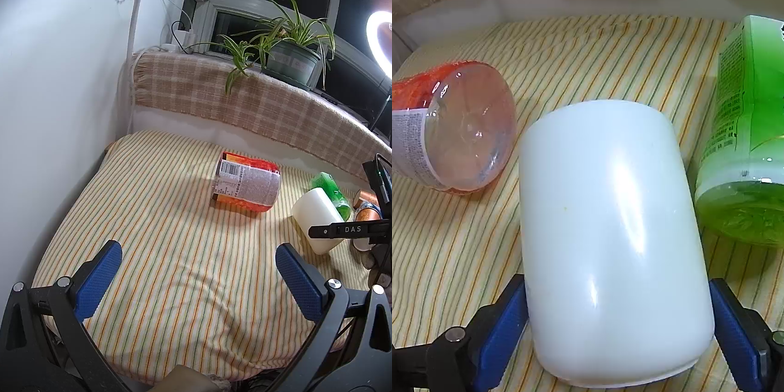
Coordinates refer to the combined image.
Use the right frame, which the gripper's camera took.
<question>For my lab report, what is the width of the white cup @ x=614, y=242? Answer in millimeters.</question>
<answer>63 mm</answer>
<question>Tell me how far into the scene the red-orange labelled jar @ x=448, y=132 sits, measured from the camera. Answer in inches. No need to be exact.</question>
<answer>5 in</answer>
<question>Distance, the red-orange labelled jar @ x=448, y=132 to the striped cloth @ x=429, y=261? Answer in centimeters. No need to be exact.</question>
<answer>10 cm</answer>
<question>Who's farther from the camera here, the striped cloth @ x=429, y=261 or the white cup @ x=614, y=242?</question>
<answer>The striped cloth</answer>
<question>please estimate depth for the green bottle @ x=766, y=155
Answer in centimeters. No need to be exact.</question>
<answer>9 cm</answer>
